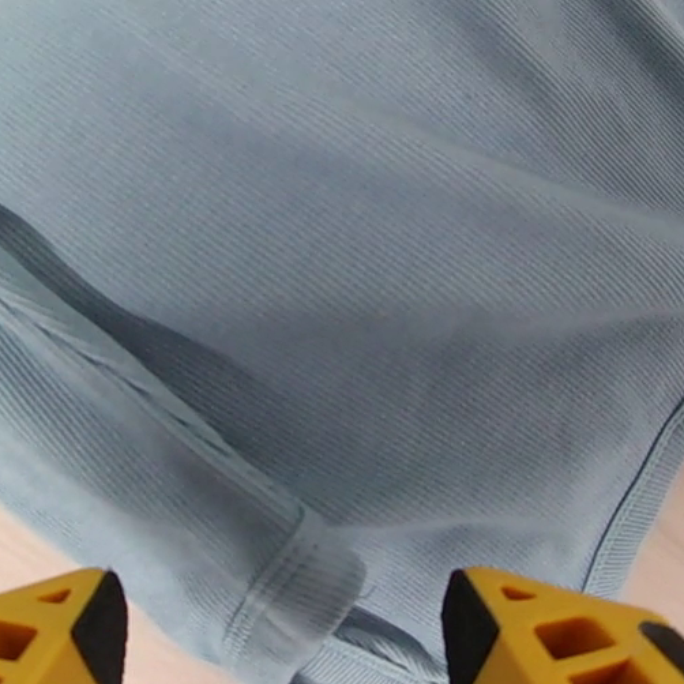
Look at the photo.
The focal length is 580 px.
The range from the camera to the blue cloth @ (326, 251) is 126 mm.
Relative to where the gripper currently aims, the blue cloth @ (326, 251) lies 4 mm to the right and 40 mm up.
